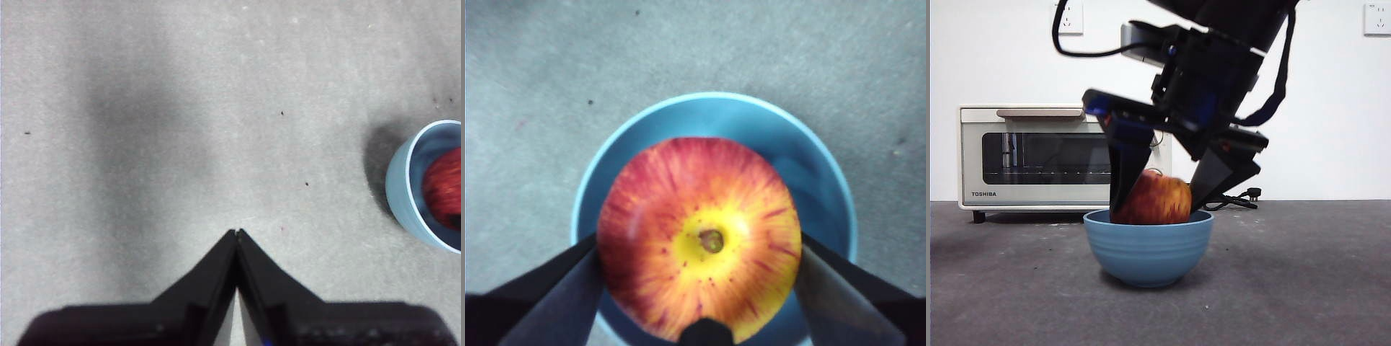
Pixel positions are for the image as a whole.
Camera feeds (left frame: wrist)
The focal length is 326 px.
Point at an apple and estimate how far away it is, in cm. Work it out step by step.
Pixel: (443, 187)
Endpoints: (441, 156), (441, 224)
Size in the image = 224 - 156 = 68 px
True size ≈ 6.4 cm
Depth = focal length · true size / size in the image = 326 · 6.4 / 68 = 30.7 cm
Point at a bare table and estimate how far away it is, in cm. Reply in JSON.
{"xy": [180, 108], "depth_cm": 29.0}
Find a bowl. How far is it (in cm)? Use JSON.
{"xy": [407, 187], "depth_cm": 26.9}
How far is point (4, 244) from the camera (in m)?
0.234
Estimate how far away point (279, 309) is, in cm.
6.0
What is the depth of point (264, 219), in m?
0.289
